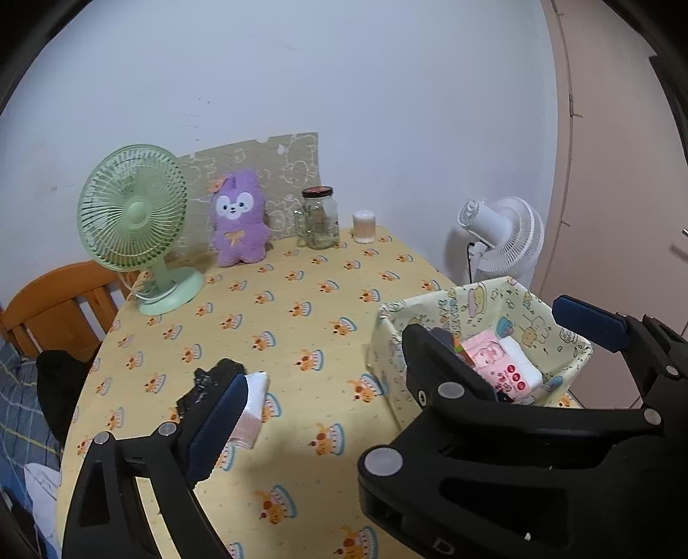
From the lens, the white tissue pack at (254, 409) is about 256 mm away.
Measured from the camera, the green desk fan at (133, 214) is 294 mm away.
The purple plush at (239, 219) is more remote from the camera than the surface at (321, 455) by 305 mm.
The distance from the camera to the white floor fan at (503, 236) is 680 mm.
The camera's distance to the small white container at (363, 225) comes out to 618 mm.
